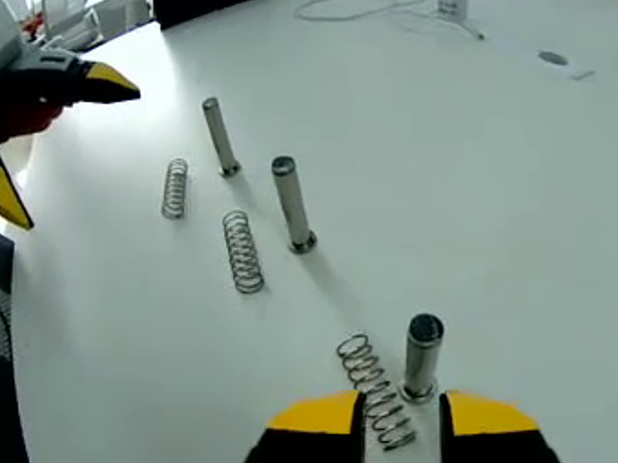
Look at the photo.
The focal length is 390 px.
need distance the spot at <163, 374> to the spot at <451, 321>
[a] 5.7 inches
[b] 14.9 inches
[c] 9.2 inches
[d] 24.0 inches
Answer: a
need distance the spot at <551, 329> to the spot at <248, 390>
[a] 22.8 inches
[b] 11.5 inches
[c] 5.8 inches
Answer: c
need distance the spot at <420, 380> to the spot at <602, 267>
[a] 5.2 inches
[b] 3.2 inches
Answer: a
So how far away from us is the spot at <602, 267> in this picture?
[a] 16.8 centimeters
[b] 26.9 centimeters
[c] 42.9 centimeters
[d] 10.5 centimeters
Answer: a
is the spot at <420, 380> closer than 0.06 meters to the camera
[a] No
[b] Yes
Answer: a
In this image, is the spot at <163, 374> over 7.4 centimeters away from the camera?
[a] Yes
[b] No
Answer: a
